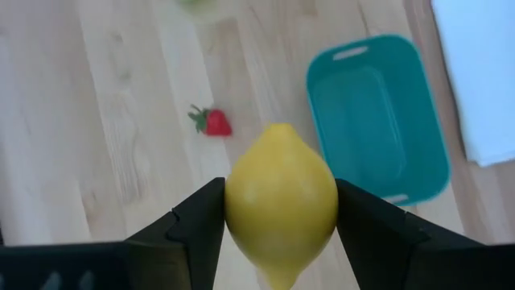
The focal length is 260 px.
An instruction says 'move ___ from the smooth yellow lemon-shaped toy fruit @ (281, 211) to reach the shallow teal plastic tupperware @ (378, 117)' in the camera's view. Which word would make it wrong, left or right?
left

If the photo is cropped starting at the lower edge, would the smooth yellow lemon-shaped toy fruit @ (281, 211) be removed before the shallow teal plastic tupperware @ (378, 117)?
yes

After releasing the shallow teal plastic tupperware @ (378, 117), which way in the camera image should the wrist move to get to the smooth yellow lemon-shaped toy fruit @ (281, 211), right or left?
left

